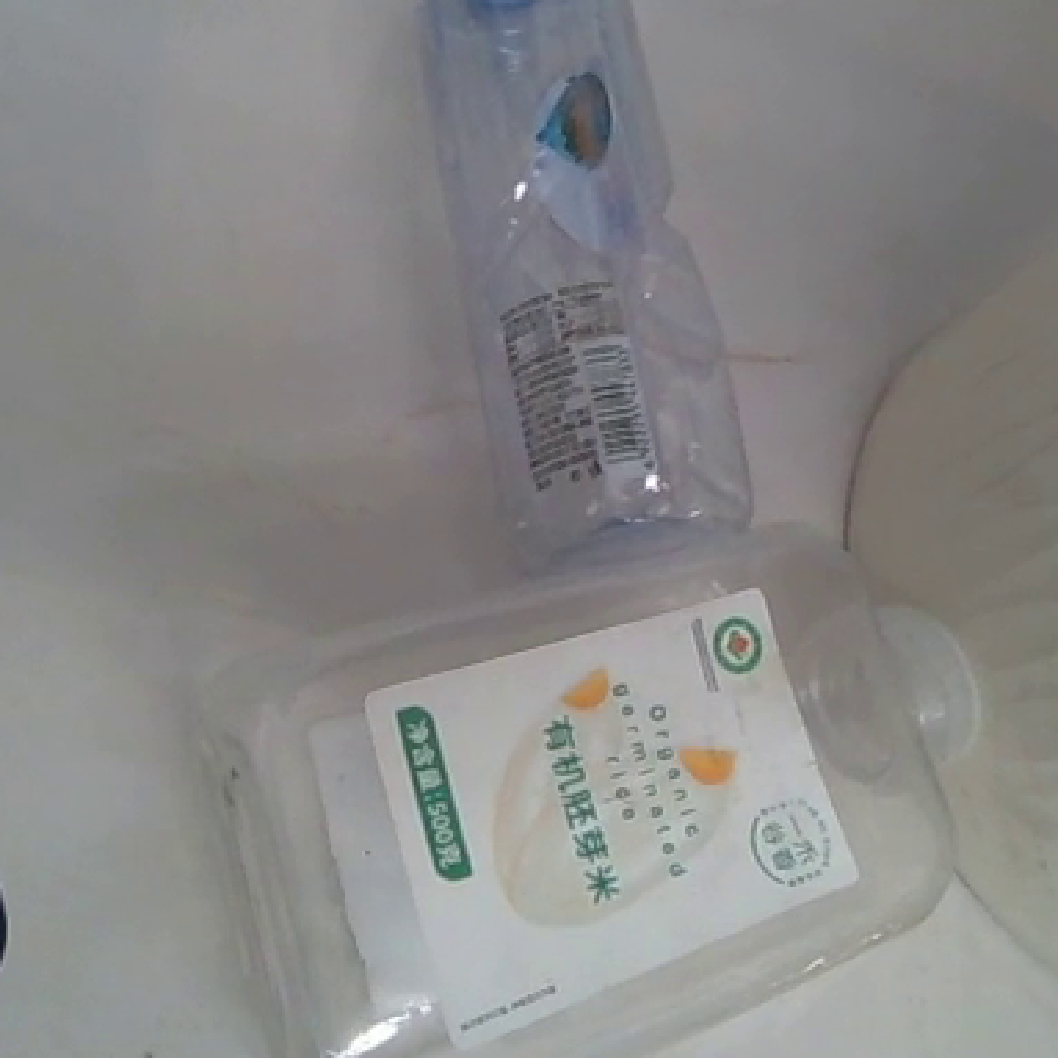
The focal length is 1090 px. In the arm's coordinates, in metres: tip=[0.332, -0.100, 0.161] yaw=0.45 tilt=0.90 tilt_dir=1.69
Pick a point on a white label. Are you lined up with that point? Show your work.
White label: pixel (609, 794)
Spot straight below the gripper: (316, 897)
Error right in the image ≈ 0.052 m
Error up in the image ≈ 0.017 m
Image right, in the arm's axes = (cos(yaw), sin(yaw)) = (cos(0.45), sin(0.45)) = (0.900, 0.435)
Image up, in the arm's axes = (-sin(yaw), cos(yaw)) = (-0.435, 0.900)
Move = error right × image right + error up × image up = 0.052 × (0.900, 0.435) + 0.017 × (-0.435, 0.900) = (0.039, 0.038) m
New position = tip + move = (0.332, -0.100) + (0.039, 0.038) = (0.371, -0.062) m
Distance to move = √(0.039² + 0.038²) = 0.054 m
Lined up (within 0.02 m)? 0.054 ≥ 0.02, so no
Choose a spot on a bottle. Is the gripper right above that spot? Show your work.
Bottle: pixel (598, 338)
Spot straight below the gripper: (316, 897)
Error right in the image ≈ 0.052 m
Error up in the image ≈ 0.110 m
Image right, in the arm's axes = (cos(yaw), sin(yaw)) = (cos(0.45), sin(0.45)) = (0.900, 0.435)
Image up, in the arm's axes = (-sin(yaw), cos(yaw)) = (-0.435, 0.900)
Move = error right × image right + error up × image up = 0.052 × (0.900, 0.435) + 0.110 × (-0.435, 0.900) = (-0.001, 0.122) m
New position = tip + move = (0.332, -0.100) + (-0.001, 0.122) = (0.331, 0.022) m
Distance to move = √((-0.001)² + 0.122²) = 0.122 m
Lined up (within 0.02 m)? 0.122 ≥ 0.02, so no
